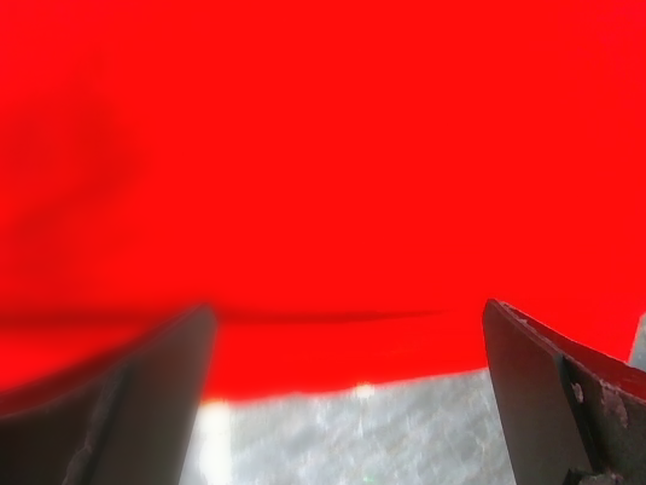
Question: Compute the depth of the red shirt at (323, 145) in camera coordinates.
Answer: About 234 mm

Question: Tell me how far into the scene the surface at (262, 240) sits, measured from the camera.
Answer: About 222 mm

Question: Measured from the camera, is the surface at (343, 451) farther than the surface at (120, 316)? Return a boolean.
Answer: True

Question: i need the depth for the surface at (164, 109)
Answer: About 196 mm

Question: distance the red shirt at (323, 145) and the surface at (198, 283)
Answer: About 88 mm

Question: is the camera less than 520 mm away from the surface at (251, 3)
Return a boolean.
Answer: True

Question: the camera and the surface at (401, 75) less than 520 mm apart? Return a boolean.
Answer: True

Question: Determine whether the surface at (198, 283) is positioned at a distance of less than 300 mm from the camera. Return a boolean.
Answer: True

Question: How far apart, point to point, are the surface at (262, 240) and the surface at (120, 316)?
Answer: About 68 mm

